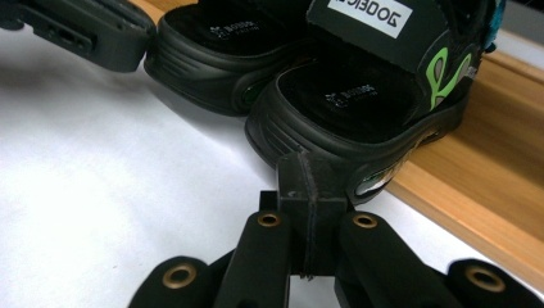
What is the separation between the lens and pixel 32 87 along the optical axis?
16.7cm

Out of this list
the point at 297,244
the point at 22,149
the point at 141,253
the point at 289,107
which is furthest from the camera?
the point at 22,149

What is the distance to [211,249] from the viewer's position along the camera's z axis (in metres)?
0.123

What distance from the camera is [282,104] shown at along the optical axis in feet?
0.324

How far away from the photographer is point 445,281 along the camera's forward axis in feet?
0.182

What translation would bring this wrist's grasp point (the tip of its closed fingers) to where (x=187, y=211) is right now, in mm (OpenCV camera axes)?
(-49, 21, 20)

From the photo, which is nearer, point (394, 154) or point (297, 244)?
point (297, 244)

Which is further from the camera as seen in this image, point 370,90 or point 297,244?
point 370,90

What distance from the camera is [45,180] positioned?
132 millimetres

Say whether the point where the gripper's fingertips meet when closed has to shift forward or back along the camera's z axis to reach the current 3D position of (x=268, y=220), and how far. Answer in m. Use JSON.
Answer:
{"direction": "back", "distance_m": 0.042}

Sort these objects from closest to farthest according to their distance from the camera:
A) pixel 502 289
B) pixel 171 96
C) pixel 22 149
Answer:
pixel 502 289, pixel 22 149, pixel 171 96

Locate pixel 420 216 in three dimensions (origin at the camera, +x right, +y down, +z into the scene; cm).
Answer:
(7.9, 3.3, 14.8)

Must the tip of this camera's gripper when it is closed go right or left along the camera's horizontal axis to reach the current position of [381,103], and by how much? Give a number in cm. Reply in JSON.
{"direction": "right", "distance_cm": 4.0}

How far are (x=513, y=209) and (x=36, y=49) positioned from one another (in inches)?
12.39

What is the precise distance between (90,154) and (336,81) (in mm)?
130

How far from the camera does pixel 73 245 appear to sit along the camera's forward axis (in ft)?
0.380

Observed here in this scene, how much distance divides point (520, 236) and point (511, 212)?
0.74 inches

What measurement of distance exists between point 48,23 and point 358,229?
0.138 m

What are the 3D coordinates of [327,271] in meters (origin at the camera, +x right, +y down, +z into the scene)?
(0.015, 0.032, 0.075)

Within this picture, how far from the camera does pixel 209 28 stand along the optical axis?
0.478 feet

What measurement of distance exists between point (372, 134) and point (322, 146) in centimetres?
2.1

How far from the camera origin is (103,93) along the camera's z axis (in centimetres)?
17.2

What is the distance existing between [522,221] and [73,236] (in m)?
0.223

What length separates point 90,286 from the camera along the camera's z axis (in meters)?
0.107

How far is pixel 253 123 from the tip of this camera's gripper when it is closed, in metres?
0.025

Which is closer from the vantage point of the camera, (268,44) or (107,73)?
(268,44)

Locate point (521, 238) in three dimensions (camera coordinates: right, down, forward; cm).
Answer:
(12.5, 4.2, 13.8)
